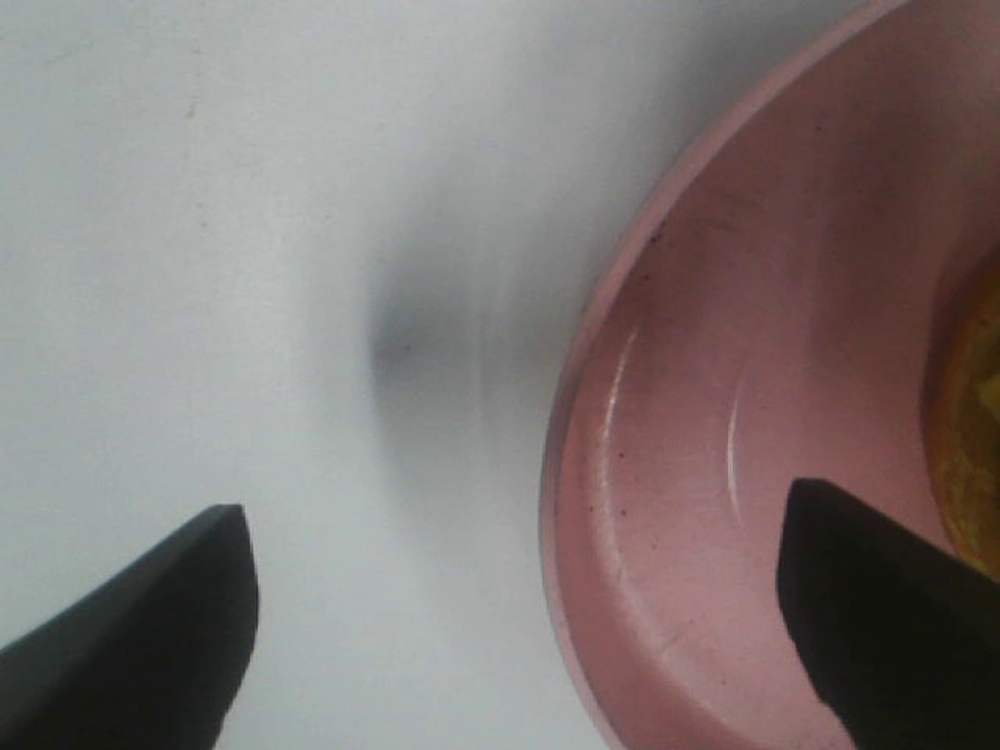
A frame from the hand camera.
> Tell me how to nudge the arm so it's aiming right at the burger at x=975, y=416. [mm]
right 97 millimetres; up 2 millimetres
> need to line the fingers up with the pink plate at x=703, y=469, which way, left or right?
right
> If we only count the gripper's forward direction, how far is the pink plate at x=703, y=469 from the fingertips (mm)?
about 48 millimetres
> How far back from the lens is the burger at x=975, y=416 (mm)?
about 160 millimetres
